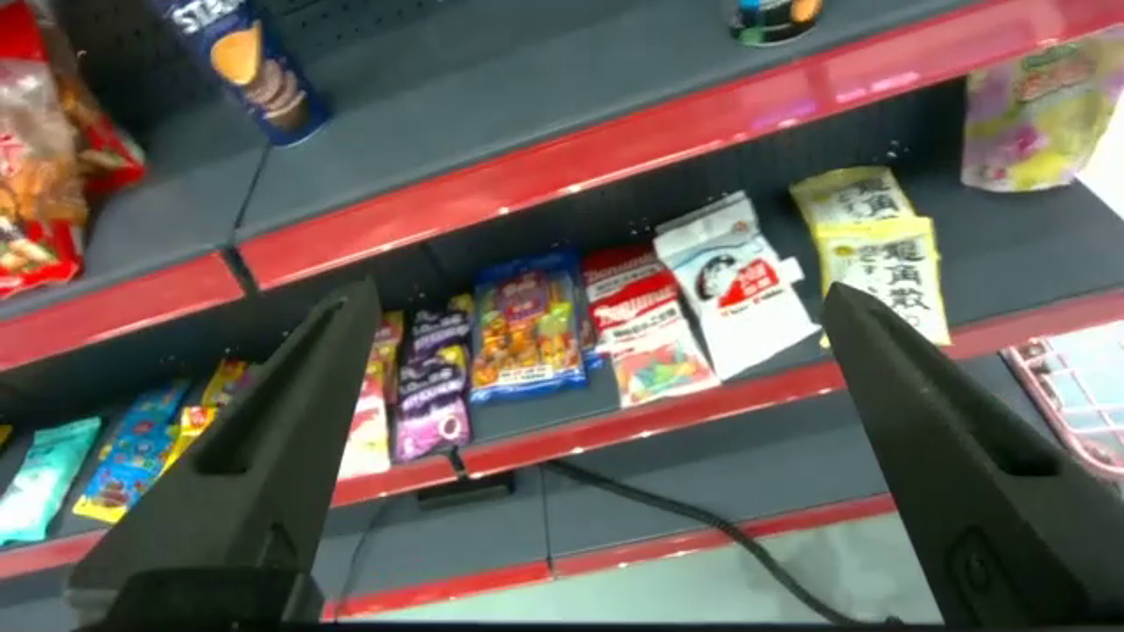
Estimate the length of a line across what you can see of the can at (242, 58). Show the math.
Actual span ≈ 5.9 cm
Edge pixels: (220, 76), (275, 33)
Span in pixels = √((275 - 220)² + (76 - 33)²) = 70 px
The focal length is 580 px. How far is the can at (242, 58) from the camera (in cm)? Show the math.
Distance = focal length × actual span / span in pixels = 580 × 5.9 / 70 = 48.9 cm
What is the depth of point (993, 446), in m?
0.087
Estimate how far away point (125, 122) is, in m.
0.695
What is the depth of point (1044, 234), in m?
0.718
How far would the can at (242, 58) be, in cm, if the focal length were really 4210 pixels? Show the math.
Distance = focal length × actual span / span in pixels = 4210 × 5.9 / 70 = 354.8 cm
